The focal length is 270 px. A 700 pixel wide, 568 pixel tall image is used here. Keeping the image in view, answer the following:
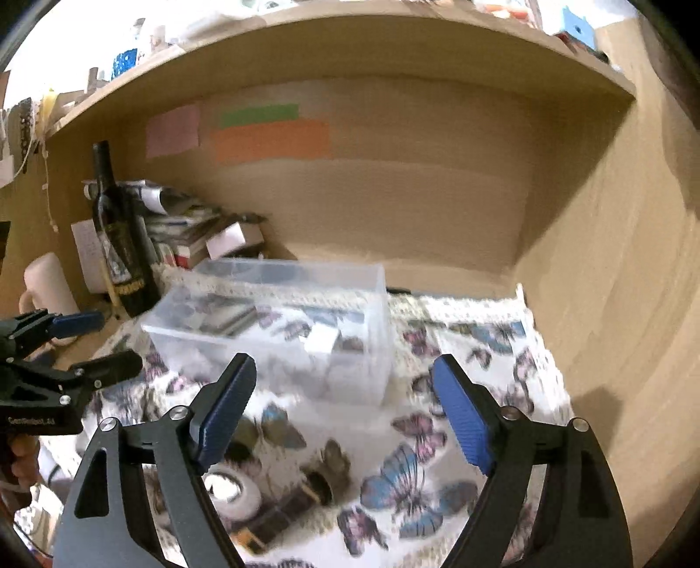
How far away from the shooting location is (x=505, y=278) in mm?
406

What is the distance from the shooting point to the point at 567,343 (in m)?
0.22

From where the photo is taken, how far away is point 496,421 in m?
0.07

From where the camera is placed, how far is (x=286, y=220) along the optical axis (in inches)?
16.94

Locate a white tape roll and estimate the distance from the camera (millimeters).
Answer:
[234,492], 140 millimeters

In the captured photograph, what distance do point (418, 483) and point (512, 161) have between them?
420 millimetres

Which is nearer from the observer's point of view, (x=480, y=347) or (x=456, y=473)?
(x=456, y=473)

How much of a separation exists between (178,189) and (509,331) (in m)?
0.61

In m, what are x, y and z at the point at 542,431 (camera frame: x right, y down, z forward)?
(0.060, 0.043, 0.057)

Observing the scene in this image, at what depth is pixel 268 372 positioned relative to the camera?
0.779 feet

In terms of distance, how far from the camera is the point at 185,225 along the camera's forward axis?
1.131 feet

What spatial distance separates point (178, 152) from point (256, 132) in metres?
0.17

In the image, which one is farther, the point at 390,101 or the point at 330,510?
the point at 390,101

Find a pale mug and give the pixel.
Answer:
(48, 280)

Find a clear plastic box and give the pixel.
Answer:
[280,323]

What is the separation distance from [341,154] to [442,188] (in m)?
0.16

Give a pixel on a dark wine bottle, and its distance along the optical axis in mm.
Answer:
[120,245], 291 mm

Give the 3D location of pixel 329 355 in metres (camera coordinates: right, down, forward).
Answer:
(-0.011, 0.053, 0.214)

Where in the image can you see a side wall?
(613,306)

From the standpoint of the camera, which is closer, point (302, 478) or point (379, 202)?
point (302, 478)

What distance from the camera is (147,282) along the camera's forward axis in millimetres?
351

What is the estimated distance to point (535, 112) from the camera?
0.26 m

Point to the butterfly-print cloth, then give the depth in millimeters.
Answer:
[473,332], 337 millimeters
